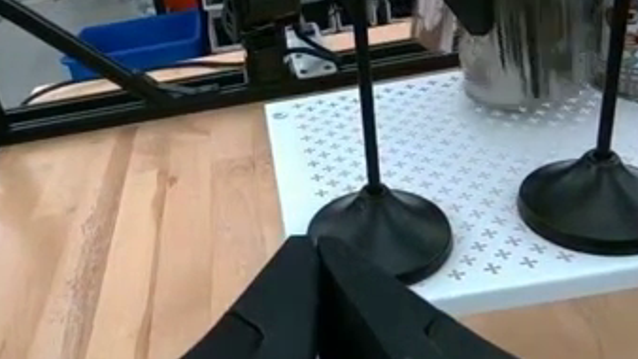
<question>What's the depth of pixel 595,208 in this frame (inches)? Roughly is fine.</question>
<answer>About 11 in</answer>
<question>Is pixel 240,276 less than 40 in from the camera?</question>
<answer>Yes</answer>
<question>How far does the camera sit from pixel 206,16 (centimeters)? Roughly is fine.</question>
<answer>About 236 cm</answer>
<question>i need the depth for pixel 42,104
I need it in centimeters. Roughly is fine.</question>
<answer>About 79 cm</answer>
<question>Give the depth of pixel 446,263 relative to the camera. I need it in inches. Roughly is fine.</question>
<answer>About 11 in</answer>
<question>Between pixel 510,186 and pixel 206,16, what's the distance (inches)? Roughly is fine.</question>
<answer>About 87 in</answer>
